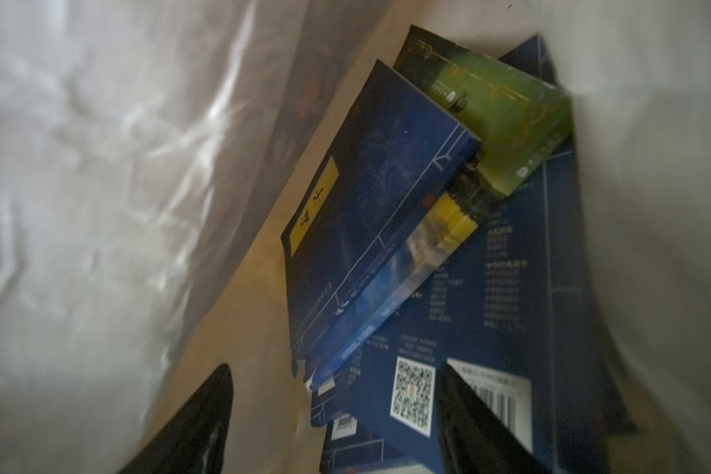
the navy book near (400, 148) approach depth from the jaw tips: 10 cm
the navy book near (400, 148) left/right of gripper: right
the navy book near (400, 148) up/down offset (gripper frame): up: 4 cm
